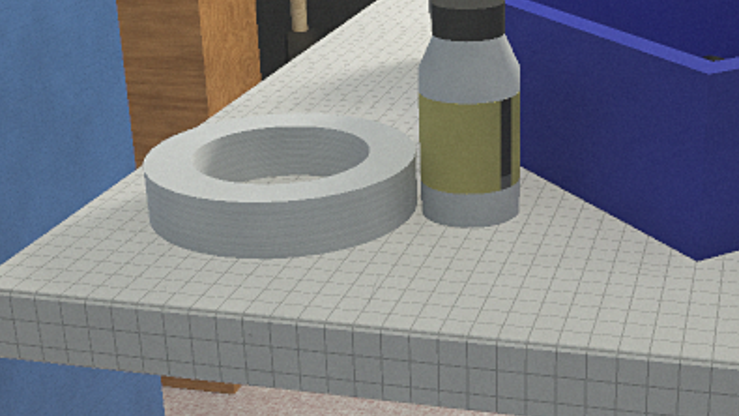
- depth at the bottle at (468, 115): 495 mm
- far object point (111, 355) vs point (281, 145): Point (281, 145)
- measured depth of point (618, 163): 507 mm
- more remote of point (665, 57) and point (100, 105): Point (100, 105)
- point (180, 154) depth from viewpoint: 541 mm
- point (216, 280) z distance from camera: 476 mm
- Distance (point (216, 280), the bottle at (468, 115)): 118 mm
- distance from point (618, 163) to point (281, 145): 159 mm
